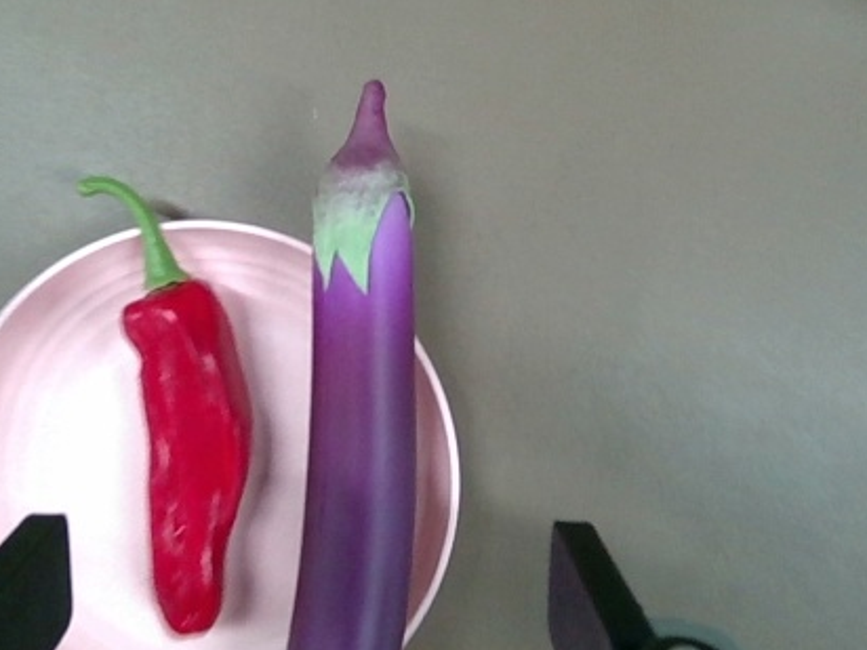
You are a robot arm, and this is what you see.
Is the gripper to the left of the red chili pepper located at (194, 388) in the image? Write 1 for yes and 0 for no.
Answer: 0
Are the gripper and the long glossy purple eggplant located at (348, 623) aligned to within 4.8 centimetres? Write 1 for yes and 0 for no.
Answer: 0
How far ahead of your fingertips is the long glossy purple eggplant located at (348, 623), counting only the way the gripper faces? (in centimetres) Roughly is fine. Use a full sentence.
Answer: The long glossy purple eggplant located at (348, 623) lies ahead of the gripper tips, along the gripper axis, by 10 centimetres.
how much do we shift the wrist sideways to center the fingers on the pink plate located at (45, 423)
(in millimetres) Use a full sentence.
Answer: The horizontal offset in the image from the tool tip to the pink plate located at (45, 423) is 118 millimetres left.
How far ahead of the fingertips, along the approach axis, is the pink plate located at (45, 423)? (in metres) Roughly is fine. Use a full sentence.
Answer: The approach-axis offset between the TCP and the pink plate located at (45, 423) is 0.16 metres.
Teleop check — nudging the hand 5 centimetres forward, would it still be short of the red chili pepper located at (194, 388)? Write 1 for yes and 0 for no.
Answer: 1
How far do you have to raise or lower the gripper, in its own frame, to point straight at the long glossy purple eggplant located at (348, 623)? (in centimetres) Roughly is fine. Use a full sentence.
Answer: The up/down move of the end effector in its own frame that lines it up with the long glossy purple eggplant located at (348, 623) is 7 centimetres down.
